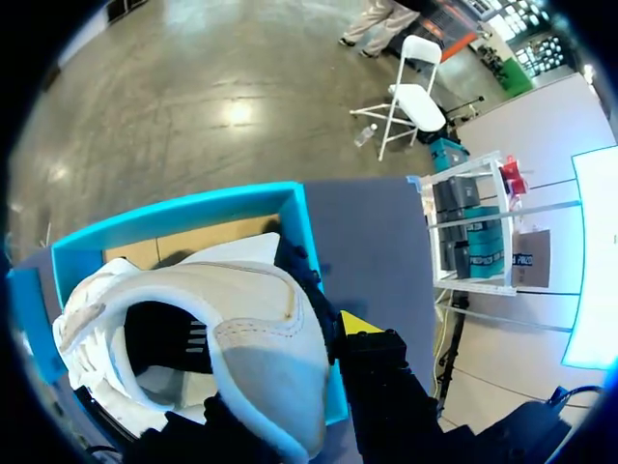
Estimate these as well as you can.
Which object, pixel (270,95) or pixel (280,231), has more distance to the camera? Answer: pixel (270,95)
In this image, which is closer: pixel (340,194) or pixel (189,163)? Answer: pixel (340,194)
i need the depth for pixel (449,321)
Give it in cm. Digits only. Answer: 152.7
